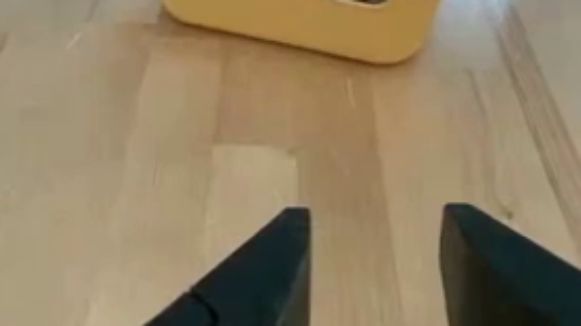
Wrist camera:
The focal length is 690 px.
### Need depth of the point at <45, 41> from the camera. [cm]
44.8 cm

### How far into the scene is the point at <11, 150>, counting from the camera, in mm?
378 mm

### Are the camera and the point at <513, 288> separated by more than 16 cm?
no

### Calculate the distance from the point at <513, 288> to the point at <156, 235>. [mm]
285 mm

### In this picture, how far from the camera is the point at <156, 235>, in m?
0.345 m

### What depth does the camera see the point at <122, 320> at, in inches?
12.3 in

